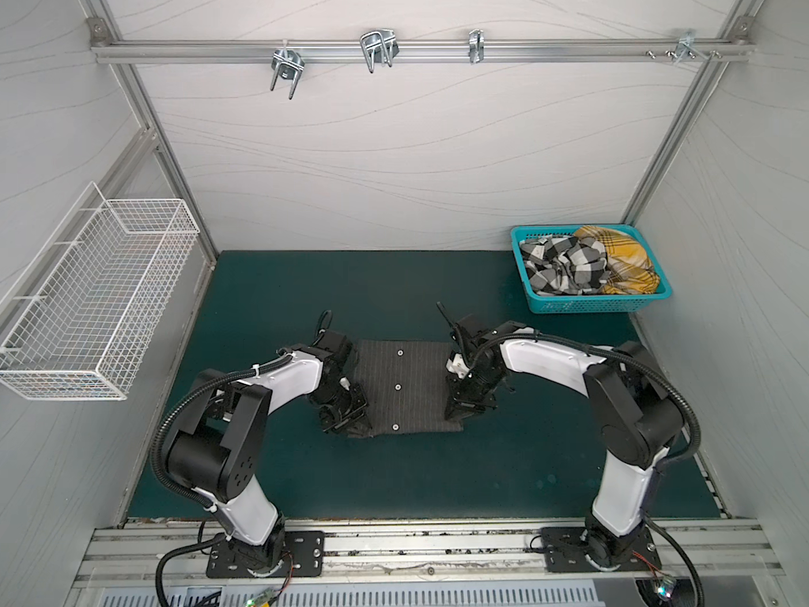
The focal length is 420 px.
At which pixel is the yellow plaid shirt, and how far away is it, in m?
(631, 271), 1.055 m
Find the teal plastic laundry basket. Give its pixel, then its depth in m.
(617, 304), 1.059 m
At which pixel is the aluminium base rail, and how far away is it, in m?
(111, 554), 0.763 m
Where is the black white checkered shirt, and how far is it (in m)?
(556, 263), 1.120 m
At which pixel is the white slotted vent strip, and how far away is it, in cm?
(138, 602), 70.7 cm
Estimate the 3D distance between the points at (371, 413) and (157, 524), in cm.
44.7
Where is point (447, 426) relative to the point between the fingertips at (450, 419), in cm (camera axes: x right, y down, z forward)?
-1.0, 0.7, -2.8
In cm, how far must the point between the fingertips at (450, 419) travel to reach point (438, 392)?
6.1
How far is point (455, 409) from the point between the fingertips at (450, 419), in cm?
9.3
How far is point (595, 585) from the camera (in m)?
0.72
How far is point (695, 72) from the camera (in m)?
0.90
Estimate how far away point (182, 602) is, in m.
0.71
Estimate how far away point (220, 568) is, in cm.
73.5
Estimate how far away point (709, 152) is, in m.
0.91
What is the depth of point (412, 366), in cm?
96.3
